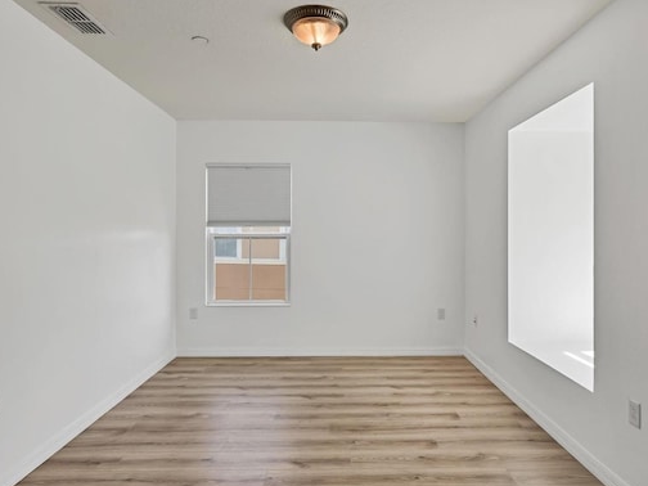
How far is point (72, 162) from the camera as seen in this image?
10.1 ft

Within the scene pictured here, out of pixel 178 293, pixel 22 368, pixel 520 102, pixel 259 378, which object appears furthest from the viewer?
pixel 178 293

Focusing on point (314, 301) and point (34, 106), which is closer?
point (34, 106)

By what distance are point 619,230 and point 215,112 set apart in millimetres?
3738

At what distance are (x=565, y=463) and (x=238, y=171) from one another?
397 centimetres

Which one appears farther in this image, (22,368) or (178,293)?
(178,293)

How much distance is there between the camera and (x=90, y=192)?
3.29m

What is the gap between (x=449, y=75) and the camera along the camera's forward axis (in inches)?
138

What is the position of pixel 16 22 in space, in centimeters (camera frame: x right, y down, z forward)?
(-161, -116, 250)

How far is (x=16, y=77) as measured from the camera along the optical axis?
2.51 metres

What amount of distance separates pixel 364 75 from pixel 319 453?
8.71ft

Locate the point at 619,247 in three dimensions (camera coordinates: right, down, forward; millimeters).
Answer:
(1511, 23, 2344)

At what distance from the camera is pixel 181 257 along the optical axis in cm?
513

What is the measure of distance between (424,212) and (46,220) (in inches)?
141

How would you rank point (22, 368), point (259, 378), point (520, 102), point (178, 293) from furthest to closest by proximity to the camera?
point (178, 293)
point (259, 378)
point (520, 102)
point (22, 368)

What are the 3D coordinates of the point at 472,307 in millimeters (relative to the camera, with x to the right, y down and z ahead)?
(1554, 677, 4860)

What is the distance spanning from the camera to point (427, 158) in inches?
201

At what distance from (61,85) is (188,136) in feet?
7.16

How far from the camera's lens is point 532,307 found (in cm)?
391

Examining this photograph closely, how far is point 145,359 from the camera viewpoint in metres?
4.40

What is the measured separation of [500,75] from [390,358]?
304 centimetres

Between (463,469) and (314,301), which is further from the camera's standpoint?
(314,301)

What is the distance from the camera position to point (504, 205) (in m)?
3.91
